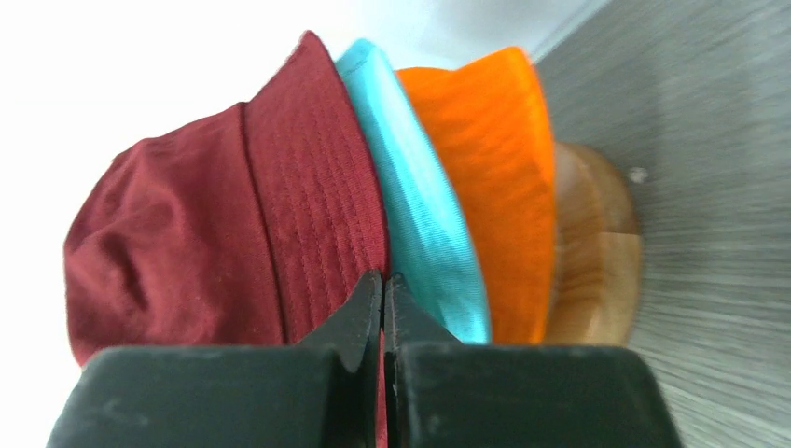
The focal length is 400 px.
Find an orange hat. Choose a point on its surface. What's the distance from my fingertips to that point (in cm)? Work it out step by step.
Where the fingertips would meet: pixel (382, 278), depth ≈ 14.9 cm
Orange hat: pixel (478, 105), depth ≈ 16.6 cm
Ahead = object depth - fingertip depth = 16.6 - 14.9 = 1.7 cm
Right of the fingertips ≈ 3.9 cm
Down from the fingertips ≈ -6.9 cm
Distance = √(ahead² + right² + down²) = √(1.7² + 3.9² + (-6.9)²) = 8.1 cm
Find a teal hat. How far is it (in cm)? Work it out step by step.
Location: (432, 249)
Edge pixels: (384, 201), (450, 183)
Apparent span = √((450 - 384)² + (201 - 183)²) = 68 px
True span ≈ 2.6 cm
Depth = focal length × true span / apparent span = 400 × 2.6 / 68 = 15.3 cm
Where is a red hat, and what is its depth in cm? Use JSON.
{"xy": [226, 238], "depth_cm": 16.2}
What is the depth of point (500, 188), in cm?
16.1
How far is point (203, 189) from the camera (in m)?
0.167
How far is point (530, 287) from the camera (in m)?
0.163
